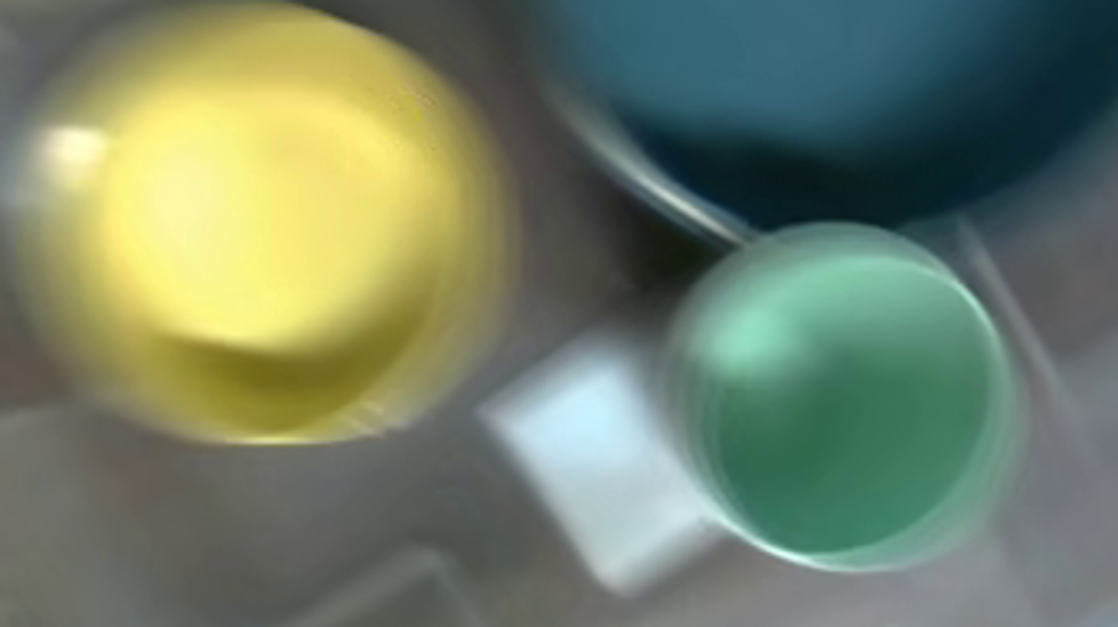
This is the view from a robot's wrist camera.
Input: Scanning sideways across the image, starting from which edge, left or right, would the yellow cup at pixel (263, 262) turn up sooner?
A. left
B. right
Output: A. left
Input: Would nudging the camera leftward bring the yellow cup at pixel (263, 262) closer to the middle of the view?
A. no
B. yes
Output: B. yes
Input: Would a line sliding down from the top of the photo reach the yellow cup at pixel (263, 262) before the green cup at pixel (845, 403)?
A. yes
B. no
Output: A. yes
